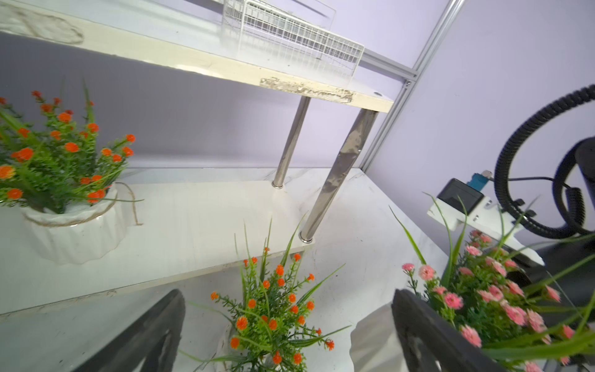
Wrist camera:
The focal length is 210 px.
Q1. Find out if the spot at pixel (154, 213) is farther than 60 cm from the camera
A1. No.

Q2. How far off is the spot at pixel (46, 213) from whoever took this picture?
A2. 23.0 cm.

Q3. I'm trying to tell which is farther from the camera, the spot at pixel (348, 139) or the spot at pixel (386, 278).
A3. The spot at pixel (386, 278).

